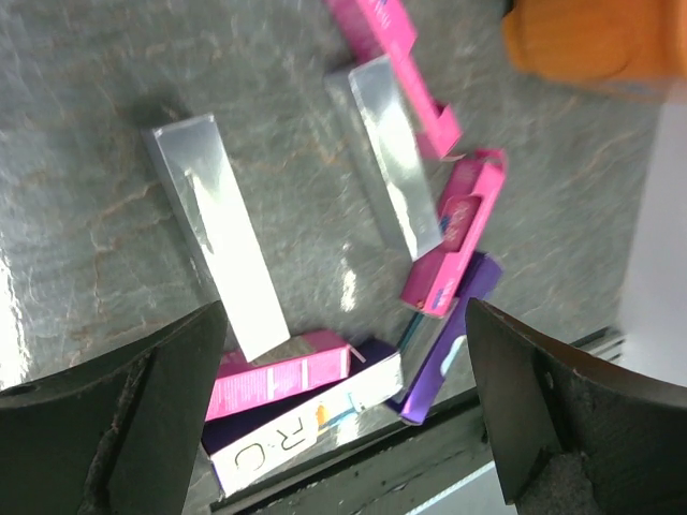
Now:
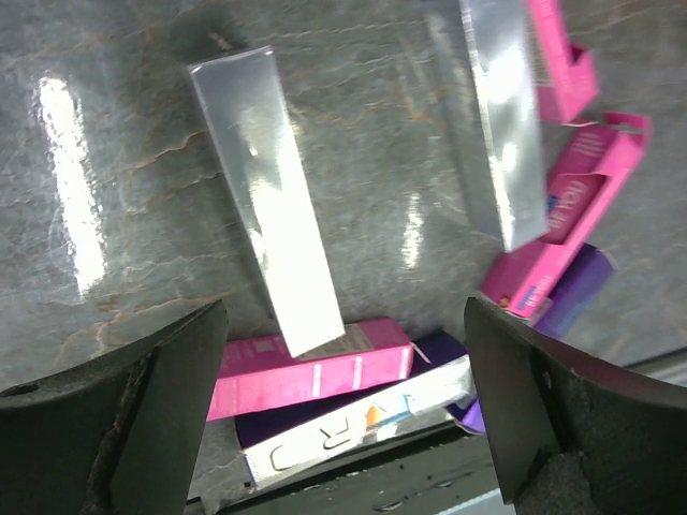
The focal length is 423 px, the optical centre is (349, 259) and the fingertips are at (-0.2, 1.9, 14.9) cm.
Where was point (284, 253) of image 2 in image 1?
[235, 271]
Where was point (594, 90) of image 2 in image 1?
[458, 134]
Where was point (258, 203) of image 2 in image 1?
[211, 231]
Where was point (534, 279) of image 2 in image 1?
[440, 283]
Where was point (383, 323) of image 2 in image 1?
[323, 333]
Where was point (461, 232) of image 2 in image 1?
[377, 251]
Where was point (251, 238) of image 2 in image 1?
[208, 260]
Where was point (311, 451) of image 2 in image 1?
[272, 452]
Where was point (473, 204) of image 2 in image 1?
[383, 226]
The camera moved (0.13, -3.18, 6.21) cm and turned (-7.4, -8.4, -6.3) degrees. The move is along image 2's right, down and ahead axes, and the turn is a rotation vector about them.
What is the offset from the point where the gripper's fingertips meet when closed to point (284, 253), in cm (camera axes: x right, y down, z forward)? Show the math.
Match in image 1: (235, 271)
Lens distortion: small
Without the rotation = (235, 271) rotated by (7.4, 8.4, 6.3) degrees = (301, 208)
Disparity in y = 208 - 253 = -45 px
Pixels from centre = 208 - 259 = -51 px
Depth = (focal length · move down - pixels from centre · move ahead) / disparity = (423 · (-3.18) - (-51) · 6.21) / (-45) = (-1345.14 - (-316.71)) / (-45) = -1028.43 / (-45) = 22.9 cm
Right of the camera = (x - centre x) · depth / focal length = (284 - 349) · 22.9 / 423 = -3.5 cm
Down from the camera = (y - centre y) · depth / focal length = (253 - 259) · 22.9 / 423 = -0.3 cm
From the fingertips = (right, down, depth) - fingertips = (-3.5, -0.3, 22.9) - (-0.2, 1.9, 14.9) = (-3.3, -2.2, 8.0) cm
Between the fingers? no
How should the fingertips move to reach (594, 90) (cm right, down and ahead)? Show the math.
Match in image 1: (458, 134)
Lens distortion: small
Without the rotation = (458, 134) rotated by (7.4, 8.4, 6.3) degrees = (552, 81)
Disparity in x = 552 - 594 = -42 px
Pixels from centre = 552 - 349 = 203 px
Depth = (focal length · move right - pixels from centre · move ahead) / disparity = (423 · 0.13 - 203 · 6.21) / (-42) = (54.99 - 1260.63) / (-42) = -1205.64 / (-42) = 28.7 cm
Right of the camera ≈ 16.9 cm
Down from the camera ≈ -11.6 cm
From the fingertips = (right, down, depth) - fingertips = (16.9, -11.6, 28.7) - (-0.2, 1.9, 14.9) = (17.1, -13.5, 13.8) cm
Between the fingers? no
